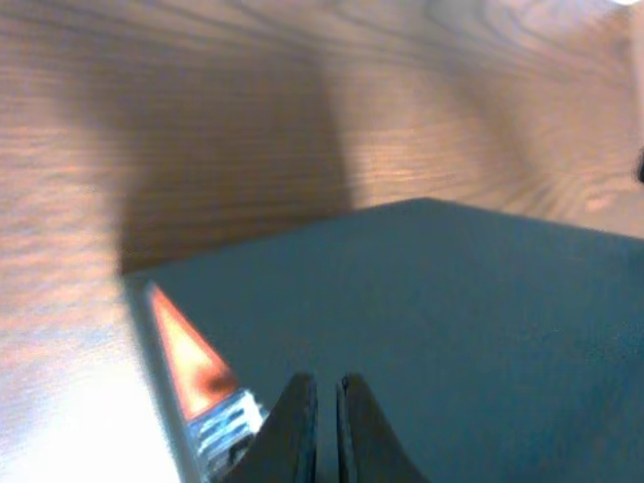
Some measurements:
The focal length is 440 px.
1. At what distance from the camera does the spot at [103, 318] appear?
around 28cm
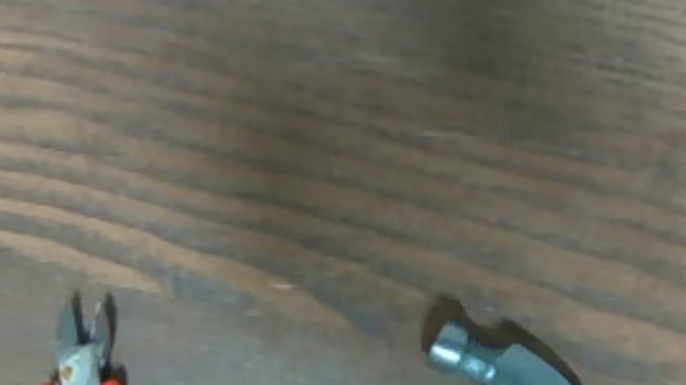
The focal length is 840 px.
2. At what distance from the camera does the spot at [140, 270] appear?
around 27cm
